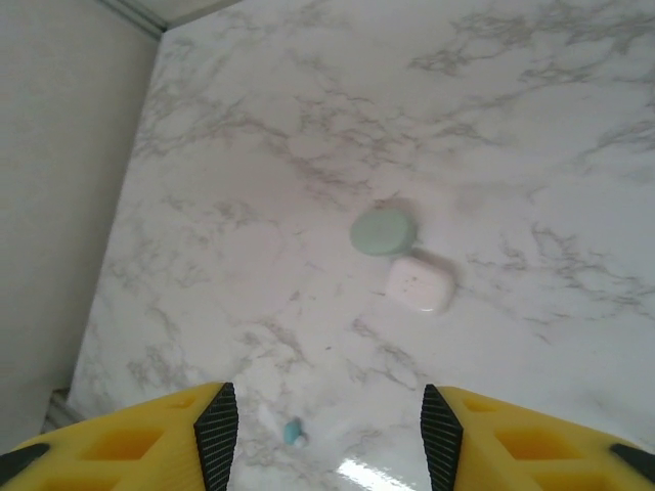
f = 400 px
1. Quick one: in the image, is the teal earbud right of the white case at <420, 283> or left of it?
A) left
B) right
A)
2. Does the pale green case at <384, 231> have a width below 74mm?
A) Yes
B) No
A)
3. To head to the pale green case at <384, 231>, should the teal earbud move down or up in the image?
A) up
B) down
A)
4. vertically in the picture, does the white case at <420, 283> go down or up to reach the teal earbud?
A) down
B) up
A)
